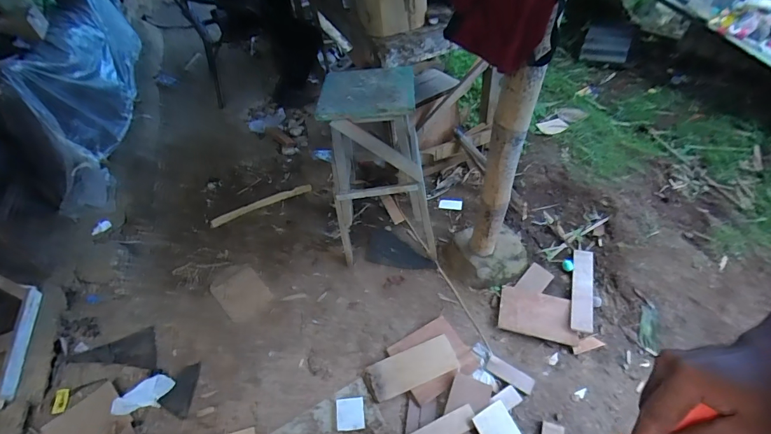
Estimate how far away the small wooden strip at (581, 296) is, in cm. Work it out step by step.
Edges: (581, 250), (581, 332)
True size ≈ 31.9 cm
Size in pixels = 332 - 250 = 82 px
Focal length ≈ 380 px
Depth = focal length × true size / size in pixels = 380 × 31.9 / 82 = 147.8 cm
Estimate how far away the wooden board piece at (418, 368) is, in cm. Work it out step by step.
Edges: (371, 386), (453, 350)
True size ≈ 31.2 cm
Size in pixels = √((453 - 371)² + (386 - 350)²) = 90 px
Depth = focal length × true size / size in pixels = 380 × 31.2 / 90 = 131.7 cm
